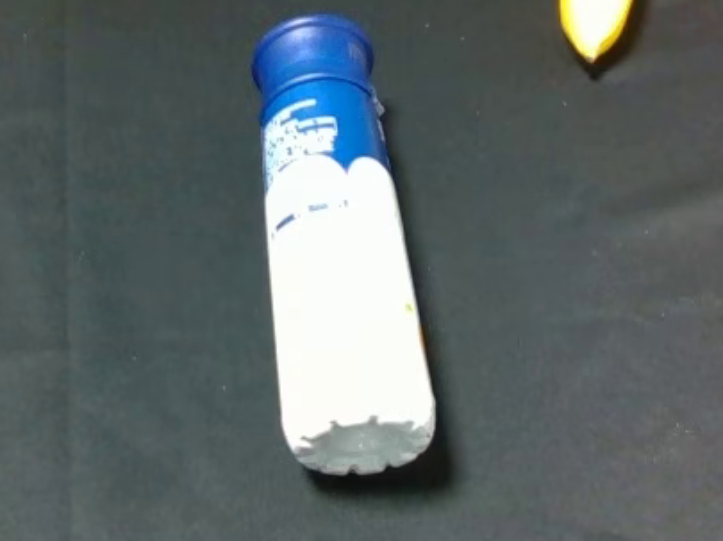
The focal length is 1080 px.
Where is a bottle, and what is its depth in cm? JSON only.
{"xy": [354, 379], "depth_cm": 34.8}
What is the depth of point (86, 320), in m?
0.40
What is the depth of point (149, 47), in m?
0.48
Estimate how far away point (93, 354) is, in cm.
39.3
